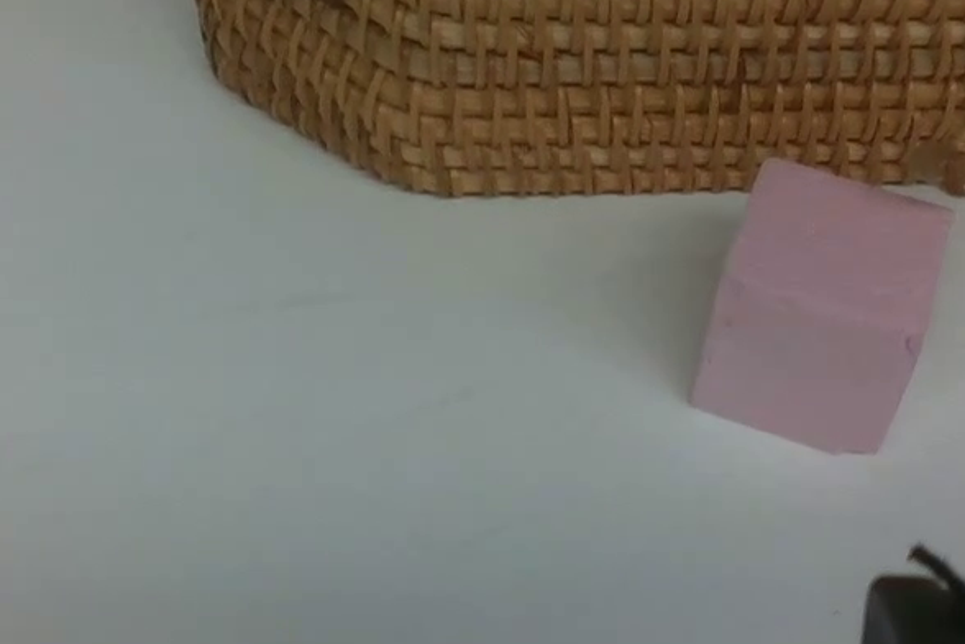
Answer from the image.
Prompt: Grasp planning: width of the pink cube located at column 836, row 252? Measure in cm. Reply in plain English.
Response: The breadth of the pink cube located at column 836, row 252 is about 3.4 cm.

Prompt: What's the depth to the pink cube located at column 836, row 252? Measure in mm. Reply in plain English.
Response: In this image, the depth of the pink cube located at column 836, row 252 is roughly 251 mm.

